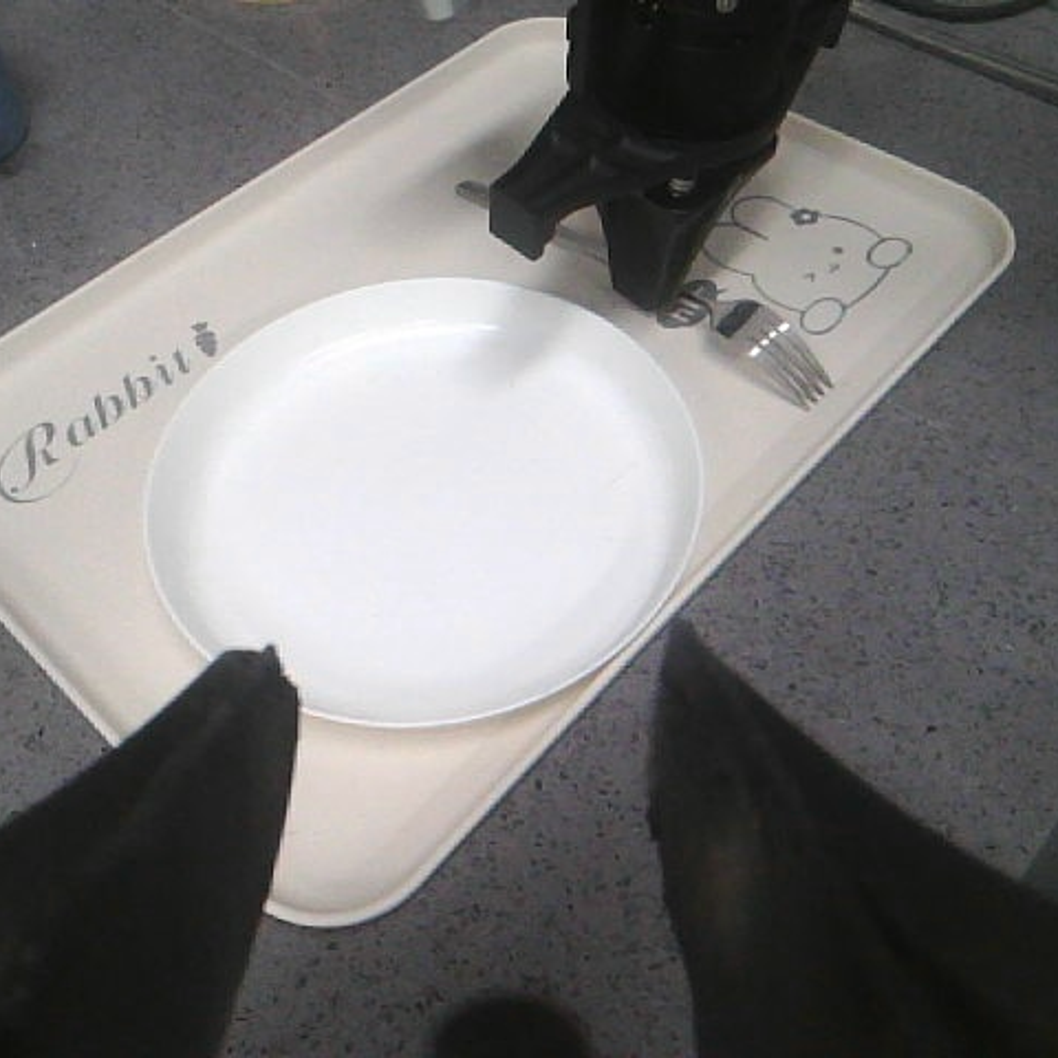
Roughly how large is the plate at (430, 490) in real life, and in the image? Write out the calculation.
Physical size ≈ 18.2 cm
Opposite edges: (146, 502), (702, 502)
Size in pixels = 702 − 146 = 556 px
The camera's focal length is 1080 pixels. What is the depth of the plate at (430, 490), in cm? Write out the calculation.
Distance = focal length × physical size ÷ size in pixels = 1080 × 18.2 ÷ 556 = 35.4 cm
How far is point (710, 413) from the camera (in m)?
0.390
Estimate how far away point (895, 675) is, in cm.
32.7
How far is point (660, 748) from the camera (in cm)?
12.0
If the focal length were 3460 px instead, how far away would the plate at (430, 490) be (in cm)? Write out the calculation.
Distance = focal length × physical size ÷ size in pixels = 3460 × 18.2 ÷ 556 = 113.3 cm
